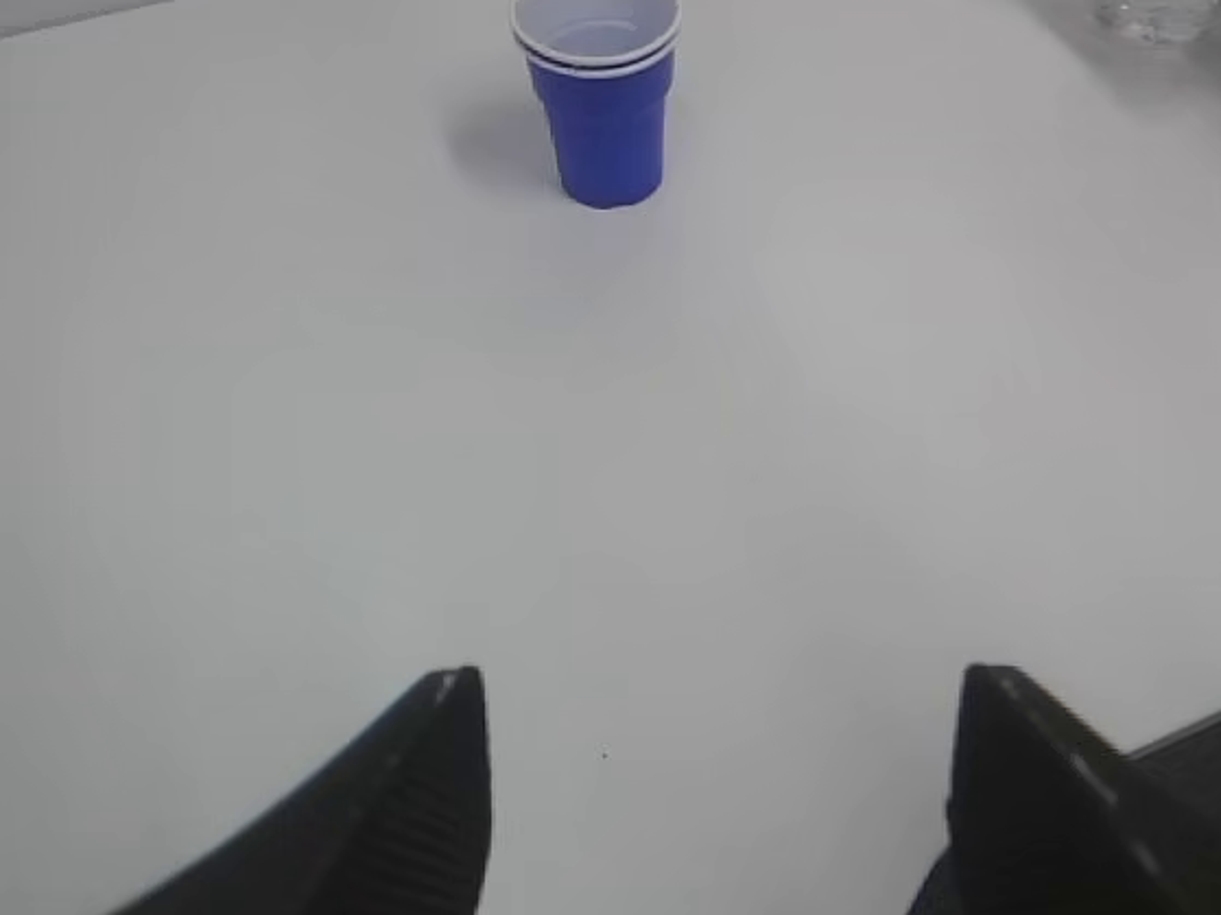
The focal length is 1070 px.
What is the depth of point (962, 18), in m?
0.596
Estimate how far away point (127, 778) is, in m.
0.354
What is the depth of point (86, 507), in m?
0.413
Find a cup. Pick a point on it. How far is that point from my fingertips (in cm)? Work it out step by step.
Where the fingertips would meet: at (719, 745), depth ~ 12.0 cm
Cup: at (597, 97), depth ~ 44.7 cm
Forward = object depth - fingertip depth = 44.7 - 12.0 = 32.7 cm
Right of the fingertips ~ -4.4 cm
Down from the fingertips ~ -18.3 cm
Total distance = sqrt(forward**2 + right**2 + down**2) = sqrt(32.7**2 + (-4.4)**2 + (-18.3)**2) = 37.7 cm
